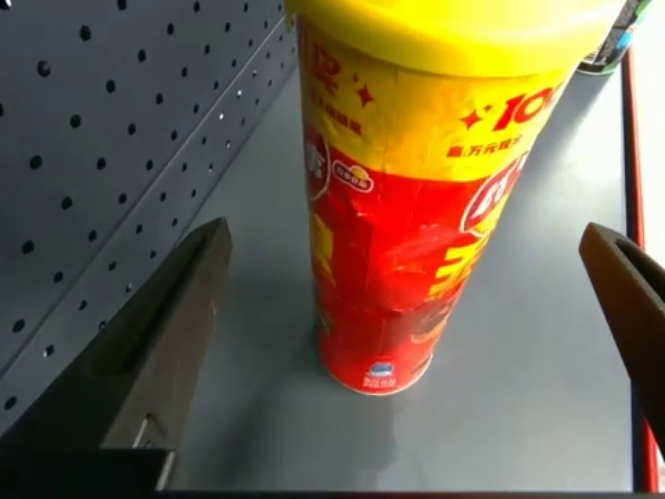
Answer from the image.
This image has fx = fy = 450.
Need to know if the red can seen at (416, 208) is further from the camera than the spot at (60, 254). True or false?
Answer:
False
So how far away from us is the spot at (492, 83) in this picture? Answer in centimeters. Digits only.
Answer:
8.1
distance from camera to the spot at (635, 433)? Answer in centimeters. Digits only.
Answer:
22.1
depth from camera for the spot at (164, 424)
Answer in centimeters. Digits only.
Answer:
8.6
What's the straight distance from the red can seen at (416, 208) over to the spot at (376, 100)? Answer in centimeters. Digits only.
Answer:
3.1
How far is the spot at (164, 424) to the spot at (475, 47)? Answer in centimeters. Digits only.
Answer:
8.7
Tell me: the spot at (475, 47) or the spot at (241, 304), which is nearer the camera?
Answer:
spot at (475, 47)
